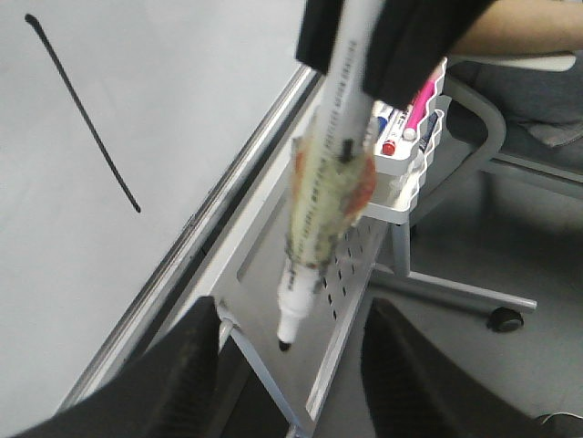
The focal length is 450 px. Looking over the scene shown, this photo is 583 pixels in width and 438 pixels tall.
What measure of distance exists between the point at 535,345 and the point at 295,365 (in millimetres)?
731

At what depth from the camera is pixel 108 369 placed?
22.6 cm

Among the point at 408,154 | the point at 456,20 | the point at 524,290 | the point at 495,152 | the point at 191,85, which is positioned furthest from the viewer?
the point at 524,290

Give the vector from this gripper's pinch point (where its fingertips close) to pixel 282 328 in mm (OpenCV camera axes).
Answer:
(-3, 11, 41)

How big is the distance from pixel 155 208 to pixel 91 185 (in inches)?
1.69

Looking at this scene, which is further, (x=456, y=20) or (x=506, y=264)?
(x=506, y=264)

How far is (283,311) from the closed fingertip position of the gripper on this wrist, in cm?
3.7

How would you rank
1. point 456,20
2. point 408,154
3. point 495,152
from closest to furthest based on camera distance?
point 456,20 < point 408,154 < point 495,152

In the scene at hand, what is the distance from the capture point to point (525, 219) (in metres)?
1.229

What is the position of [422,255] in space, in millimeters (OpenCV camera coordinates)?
(348, 147, 1202)

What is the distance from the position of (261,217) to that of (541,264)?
1.031 metres

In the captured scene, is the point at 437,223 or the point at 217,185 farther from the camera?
the point at 437,223

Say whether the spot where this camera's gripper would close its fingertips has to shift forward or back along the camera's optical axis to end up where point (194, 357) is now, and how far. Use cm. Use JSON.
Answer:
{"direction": "back", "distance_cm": 2.5}

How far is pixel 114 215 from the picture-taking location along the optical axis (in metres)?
0.213

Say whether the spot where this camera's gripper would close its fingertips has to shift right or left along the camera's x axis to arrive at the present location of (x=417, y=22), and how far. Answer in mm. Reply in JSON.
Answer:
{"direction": "right", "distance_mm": 30}

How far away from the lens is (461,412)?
70mm

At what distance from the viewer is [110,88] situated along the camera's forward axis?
0.197m

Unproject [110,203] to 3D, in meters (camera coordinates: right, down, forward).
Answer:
(-0.084, 0.001, 0.210)

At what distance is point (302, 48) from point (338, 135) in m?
0.025

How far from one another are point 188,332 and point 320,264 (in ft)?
0.200

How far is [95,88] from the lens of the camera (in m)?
0.190

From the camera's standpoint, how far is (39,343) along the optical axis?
0.617ft

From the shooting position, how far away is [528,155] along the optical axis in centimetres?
82.6

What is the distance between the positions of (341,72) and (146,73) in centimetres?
13.1

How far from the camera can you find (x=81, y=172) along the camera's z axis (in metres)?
0.192

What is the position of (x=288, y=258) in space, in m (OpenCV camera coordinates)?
(-0.001, 0.019, 0.148)
